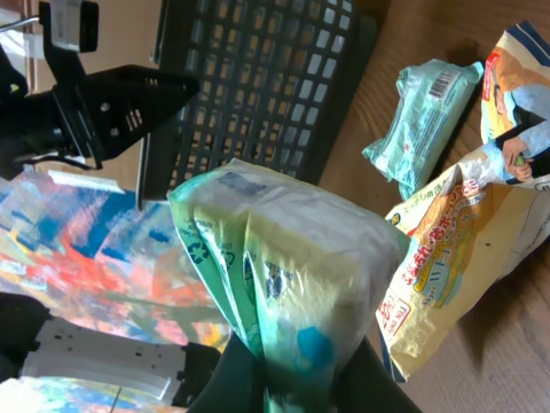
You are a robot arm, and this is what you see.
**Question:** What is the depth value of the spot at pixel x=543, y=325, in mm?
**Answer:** ~202 millimeters

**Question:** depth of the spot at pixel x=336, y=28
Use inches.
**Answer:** ~19.2 inches

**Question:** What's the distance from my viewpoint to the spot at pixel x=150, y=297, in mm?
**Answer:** ~1253 millimeters

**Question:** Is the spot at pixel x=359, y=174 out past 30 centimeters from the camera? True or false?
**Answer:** true

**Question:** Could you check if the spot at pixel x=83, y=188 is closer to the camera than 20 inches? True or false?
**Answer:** false

